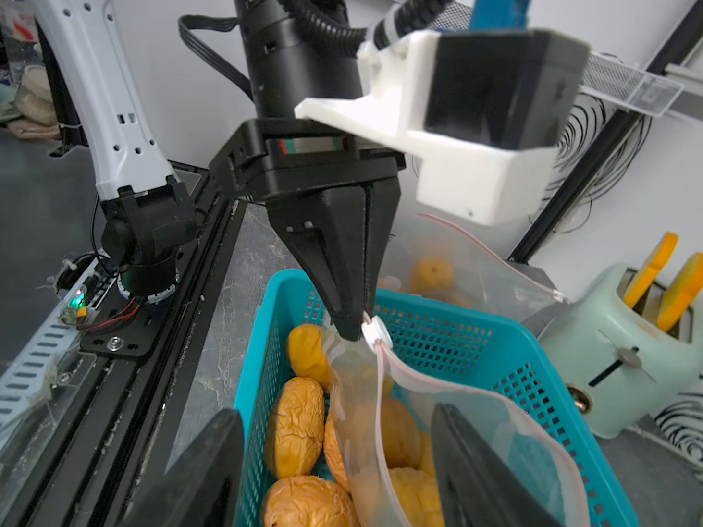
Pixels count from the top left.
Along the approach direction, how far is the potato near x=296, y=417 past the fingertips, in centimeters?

14.4cm along the approach axis.

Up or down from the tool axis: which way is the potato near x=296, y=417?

It's down in the gripper's frame.

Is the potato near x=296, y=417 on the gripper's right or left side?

Confirmed: left.

